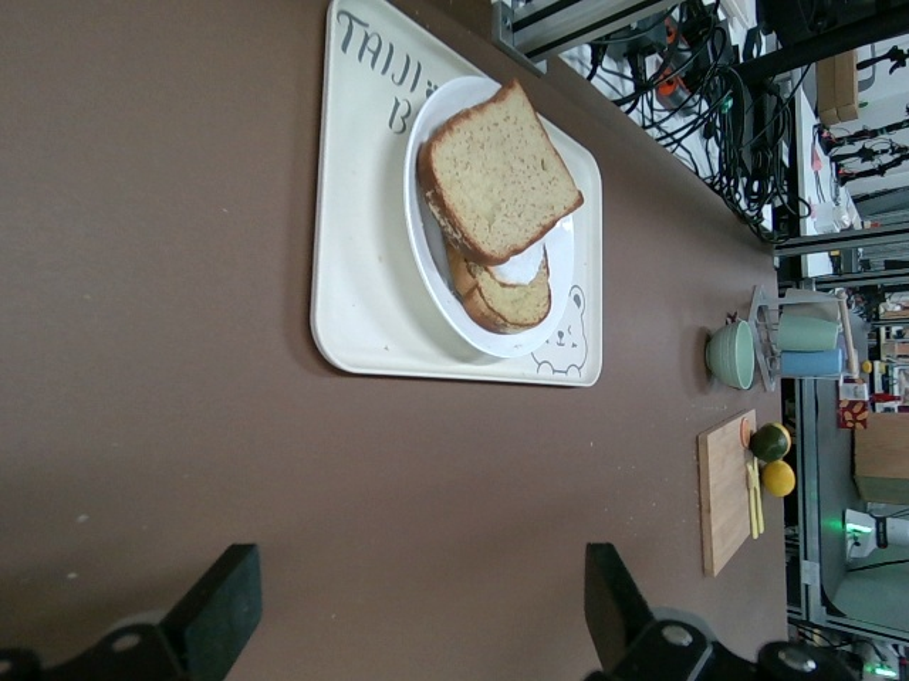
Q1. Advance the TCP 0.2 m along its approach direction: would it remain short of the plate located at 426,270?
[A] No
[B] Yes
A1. [B] Yes

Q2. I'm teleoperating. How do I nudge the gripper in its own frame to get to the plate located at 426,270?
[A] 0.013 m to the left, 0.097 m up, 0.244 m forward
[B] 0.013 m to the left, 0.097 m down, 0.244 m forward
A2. [A] 0.013 m to the left, 0.097 m up, 0.244 m forward

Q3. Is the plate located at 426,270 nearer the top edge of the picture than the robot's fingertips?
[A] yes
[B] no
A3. [A] yes

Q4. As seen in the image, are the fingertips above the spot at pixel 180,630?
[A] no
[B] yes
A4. [B] yes

